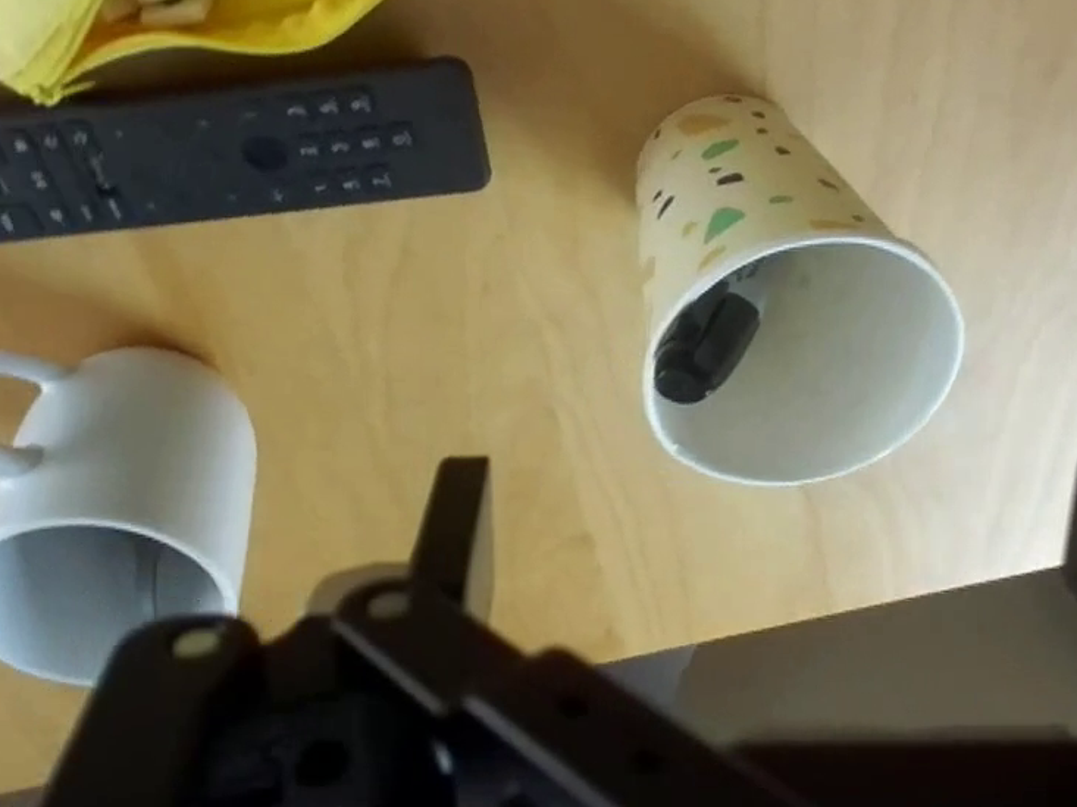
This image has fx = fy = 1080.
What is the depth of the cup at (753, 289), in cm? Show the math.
Physical span ~ 7.9 cm
Edge pixels: (644, 292), (949, 285)
Span in pixels = sqrt((949 - 644)**2 + (292 - 285)**2) = 305 px
Depth = focal length * physical span / span in pixels = 1080 * 7.9 / 305 = 28.0 cm
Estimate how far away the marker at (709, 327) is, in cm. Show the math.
Physical span ~ 1.9 cm
Edge pixels: (683, 311), (747, 350)
Span in pixels = sqrt((747 - 683)**2 + (350 - 311)**2) = 75 px
Depth = focal length * physical span / span in pixels = 1080 * 1.9 / 75 = 27.4 cm
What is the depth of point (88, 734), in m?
0.094
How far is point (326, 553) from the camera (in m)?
0.467
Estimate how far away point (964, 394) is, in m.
0.452
